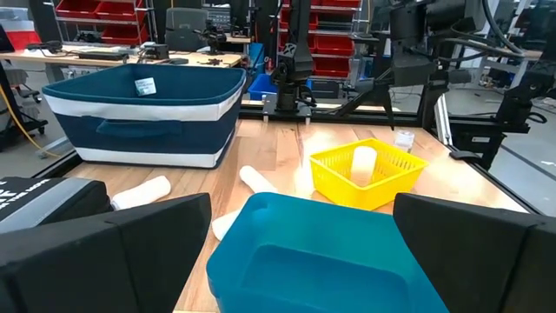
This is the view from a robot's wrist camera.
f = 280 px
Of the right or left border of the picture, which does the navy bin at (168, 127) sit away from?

right

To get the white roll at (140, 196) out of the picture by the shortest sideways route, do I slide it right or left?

left

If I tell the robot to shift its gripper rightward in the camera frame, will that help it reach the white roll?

no

